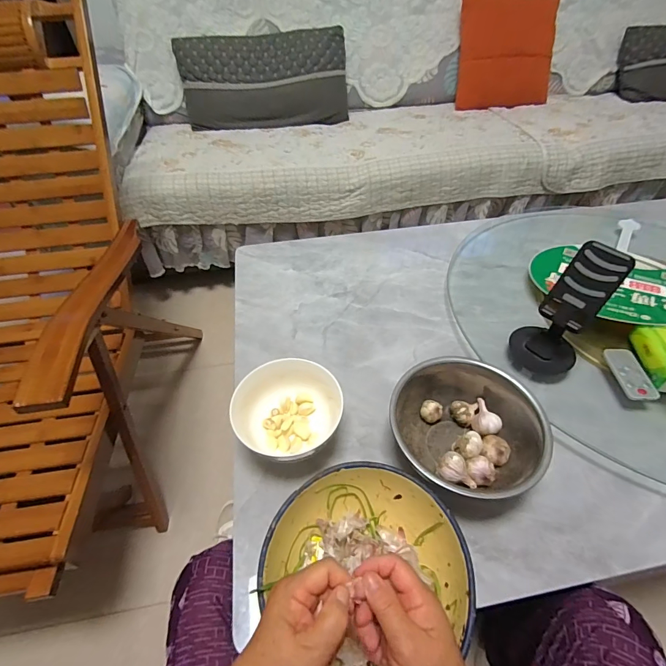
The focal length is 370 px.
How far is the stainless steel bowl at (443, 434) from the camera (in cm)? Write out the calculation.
Edges: (390, 428), (550, 428)
Actual size across the view: about 20.3 cm
Apparent size = 550 - 390 = 160 px
Depth = focal length * actual size / apparent size = 370 * 20.3 / 160 = 46.9 cm
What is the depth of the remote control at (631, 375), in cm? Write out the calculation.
Edges: (611, 348), (647, 401)
Actual size across the view: about 9.2 cm
Apparent size = sqrt((647 - 611)^2 + (401 - 348)^2) = 64 px
Depth = focal length * actual size / apparent size = 370 * 9.2 / 64 = 53.2 cm
